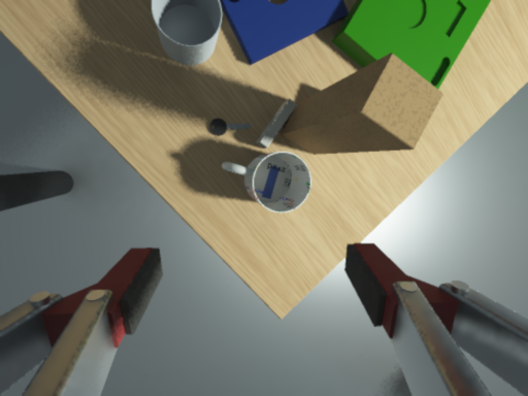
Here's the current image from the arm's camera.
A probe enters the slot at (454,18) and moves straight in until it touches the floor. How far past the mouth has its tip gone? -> 5 mm
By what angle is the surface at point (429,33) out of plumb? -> 90°
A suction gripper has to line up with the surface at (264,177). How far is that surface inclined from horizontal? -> 0°
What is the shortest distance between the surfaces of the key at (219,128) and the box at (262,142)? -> 17 mm
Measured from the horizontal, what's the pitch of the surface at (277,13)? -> 0°
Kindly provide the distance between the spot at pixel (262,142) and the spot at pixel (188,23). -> 168 mm
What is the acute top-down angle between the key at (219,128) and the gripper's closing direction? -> 7°
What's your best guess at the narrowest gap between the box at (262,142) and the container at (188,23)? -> 109 mm
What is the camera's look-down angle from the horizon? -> 75°
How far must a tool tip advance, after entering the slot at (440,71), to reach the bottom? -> 7 mm
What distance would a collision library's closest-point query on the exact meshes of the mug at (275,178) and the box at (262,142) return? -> 7 mm
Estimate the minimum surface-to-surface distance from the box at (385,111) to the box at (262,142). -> 5 mm
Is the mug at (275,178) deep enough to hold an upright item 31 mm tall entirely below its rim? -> yes
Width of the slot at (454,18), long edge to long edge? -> 18 mm
